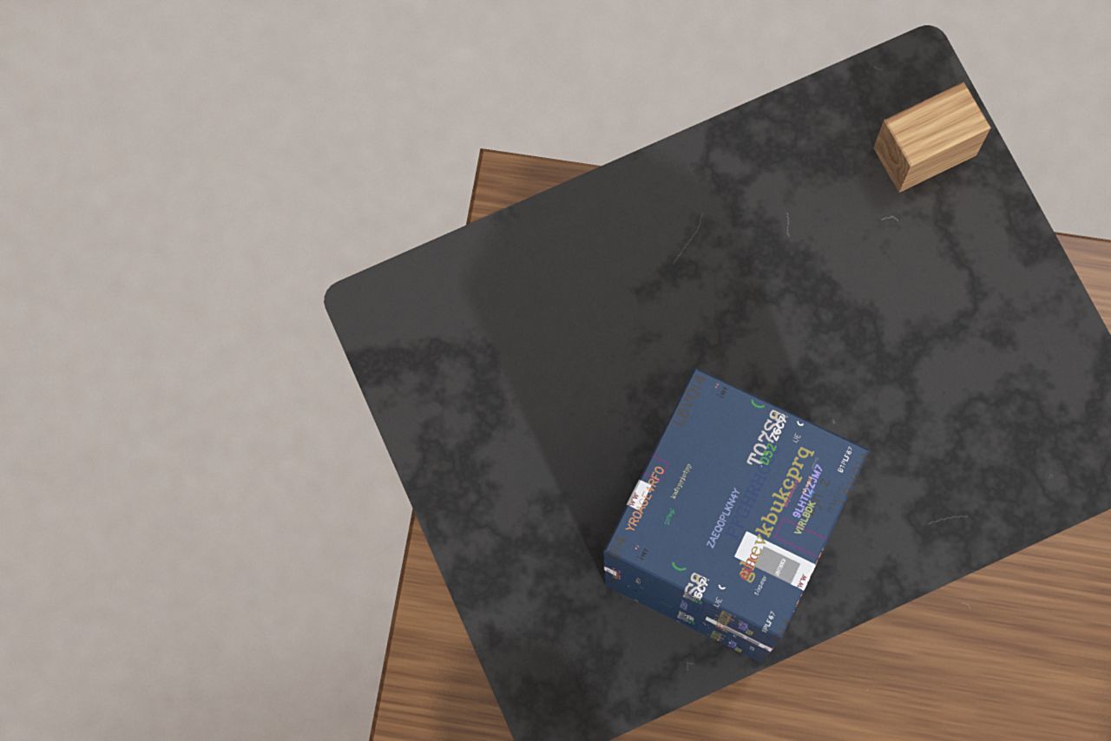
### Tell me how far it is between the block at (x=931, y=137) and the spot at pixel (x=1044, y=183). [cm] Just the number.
84.7

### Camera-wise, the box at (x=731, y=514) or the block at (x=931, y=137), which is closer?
box

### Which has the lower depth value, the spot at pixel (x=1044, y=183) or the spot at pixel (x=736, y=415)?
spot at pixel (x=736, y=415)

